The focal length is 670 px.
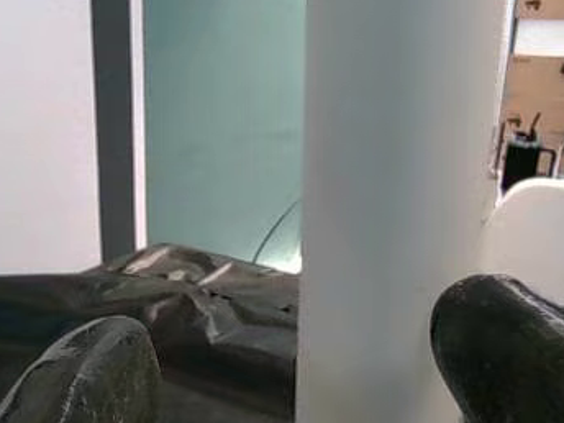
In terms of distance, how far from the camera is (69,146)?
806 millimetres

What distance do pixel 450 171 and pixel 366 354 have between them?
3.1cm

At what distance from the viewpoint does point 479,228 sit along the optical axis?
0.109 meters

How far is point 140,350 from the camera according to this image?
0.092 meters

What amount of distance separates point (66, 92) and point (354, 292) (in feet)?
2.463

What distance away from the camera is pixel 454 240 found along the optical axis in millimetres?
104

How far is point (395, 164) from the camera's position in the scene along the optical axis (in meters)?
0.101

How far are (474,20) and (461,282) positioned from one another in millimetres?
37

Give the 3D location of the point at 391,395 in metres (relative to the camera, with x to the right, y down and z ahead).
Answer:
(0.017, 0.030, 0.107)

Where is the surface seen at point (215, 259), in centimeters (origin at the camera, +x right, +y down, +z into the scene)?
(-8.3, 6.2, 82.4)

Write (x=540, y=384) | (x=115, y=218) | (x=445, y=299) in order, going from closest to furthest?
(x=540, y=384) < (x=445, y=299) < (x=115, y=218)

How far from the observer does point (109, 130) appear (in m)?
0.852

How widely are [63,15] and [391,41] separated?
0.746 metres

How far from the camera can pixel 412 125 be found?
0.099 metres

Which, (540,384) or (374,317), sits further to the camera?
(374,317)

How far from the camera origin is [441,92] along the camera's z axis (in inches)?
3.89

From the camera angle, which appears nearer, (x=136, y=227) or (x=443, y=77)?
(x=443, y=77)

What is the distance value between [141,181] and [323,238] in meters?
0.841

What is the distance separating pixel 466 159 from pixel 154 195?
875 millimetres

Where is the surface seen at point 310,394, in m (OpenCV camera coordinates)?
(0.005, 0.031, 0.113)

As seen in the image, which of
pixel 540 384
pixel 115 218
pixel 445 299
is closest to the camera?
pixel 540 384

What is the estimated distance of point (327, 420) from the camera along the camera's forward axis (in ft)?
0.364

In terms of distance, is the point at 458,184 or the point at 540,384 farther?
the point at 458,184
